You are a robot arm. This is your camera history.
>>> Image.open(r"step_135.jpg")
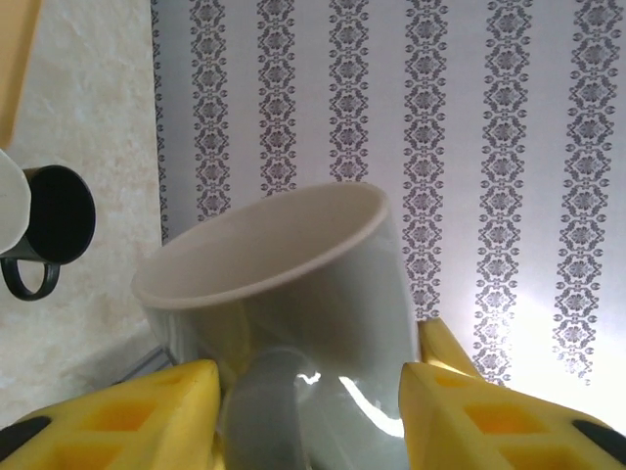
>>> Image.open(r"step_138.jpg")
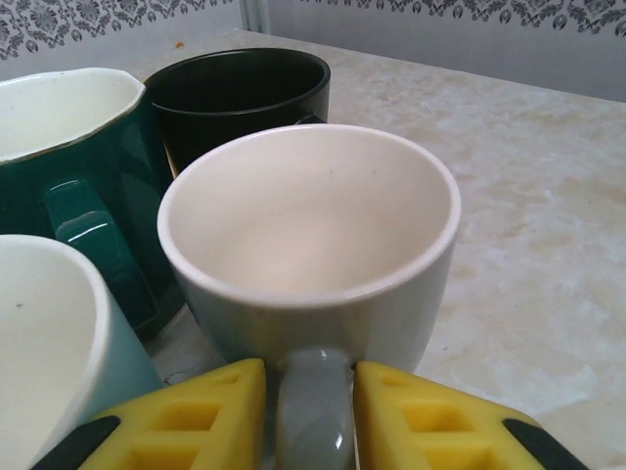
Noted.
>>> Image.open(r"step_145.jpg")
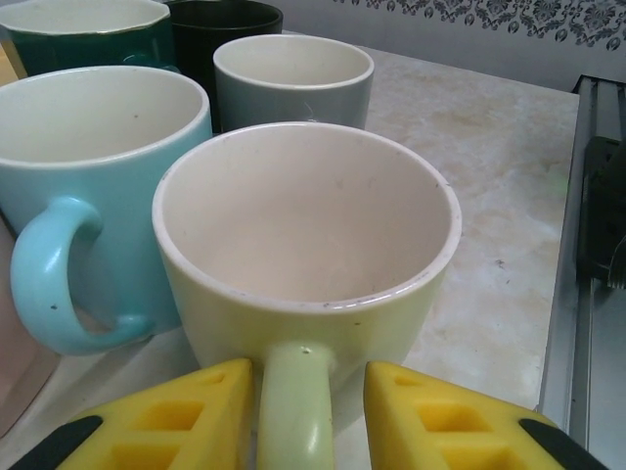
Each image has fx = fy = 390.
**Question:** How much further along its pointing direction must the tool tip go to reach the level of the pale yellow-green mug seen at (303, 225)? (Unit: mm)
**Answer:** 71 millimeters

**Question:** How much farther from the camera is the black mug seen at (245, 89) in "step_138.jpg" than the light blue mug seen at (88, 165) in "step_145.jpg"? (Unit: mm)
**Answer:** 111 millimeters

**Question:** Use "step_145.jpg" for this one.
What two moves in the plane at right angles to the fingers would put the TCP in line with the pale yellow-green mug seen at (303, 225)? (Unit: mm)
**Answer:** Left by 2 millimeters; up by 9 millimeters

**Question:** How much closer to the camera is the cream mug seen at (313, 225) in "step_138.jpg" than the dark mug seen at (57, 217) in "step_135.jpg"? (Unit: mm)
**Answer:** 233 millimeters

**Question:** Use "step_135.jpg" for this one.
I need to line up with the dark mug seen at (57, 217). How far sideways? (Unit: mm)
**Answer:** Left by 250 millimeters

